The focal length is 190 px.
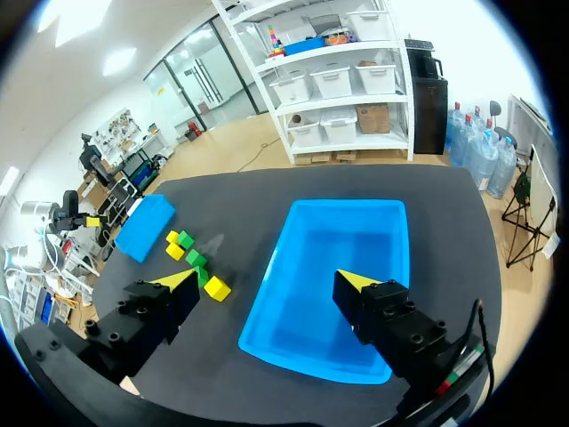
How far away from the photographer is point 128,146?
3.247 meters

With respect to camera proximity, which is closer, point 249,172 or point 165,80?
point 249,172

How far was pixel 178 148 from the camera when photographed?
4.163 metres

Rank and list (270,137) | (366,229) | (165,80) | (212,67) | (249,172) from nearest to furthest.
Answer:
(366,229) → (249,172) → (270,137) → (212,67) → (165,80)

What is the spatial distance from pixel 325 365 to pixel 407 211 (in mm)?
279

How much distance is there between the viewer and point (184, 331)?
0.279 meters

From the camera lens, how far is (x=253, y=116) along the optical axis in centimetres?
321.4

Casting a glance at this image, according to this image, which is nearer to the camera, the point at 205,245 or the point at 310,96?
the point at 205,245

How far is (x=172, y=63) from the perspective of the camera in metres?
2.636

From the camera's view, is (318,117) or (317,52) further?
(318,117)

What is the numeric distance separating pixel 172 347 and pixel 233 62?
3.634 m

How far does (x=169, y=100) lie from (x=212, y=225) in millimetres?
4561

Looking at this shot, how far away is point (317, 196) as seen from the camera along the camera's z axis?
0.384 m

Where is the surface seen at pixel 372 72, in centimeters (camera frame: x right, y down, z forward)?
(64.7, -88.0, 85.6)

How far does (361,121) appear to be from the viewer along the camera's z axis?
4.232 feet

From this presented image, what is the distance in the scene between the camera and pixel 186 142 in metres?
4.165

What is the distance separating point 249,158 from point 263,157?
0.678 feet

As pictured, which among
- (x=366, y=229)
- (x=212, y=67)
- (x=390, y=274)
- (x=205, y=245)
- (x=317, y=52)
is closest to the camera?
(x=390, y=274)

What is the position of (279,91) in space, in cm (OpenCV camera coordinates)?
(4.8, -90.2, 125.5)

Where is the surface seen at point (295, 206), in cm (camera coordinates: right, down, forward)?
(3.4, -0.2, 28.8)

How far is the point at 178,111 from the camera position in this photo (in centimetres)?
365.4

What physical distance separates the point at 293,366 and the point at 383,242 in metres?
0.221

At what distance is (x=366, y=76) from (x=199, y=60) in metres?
3.273
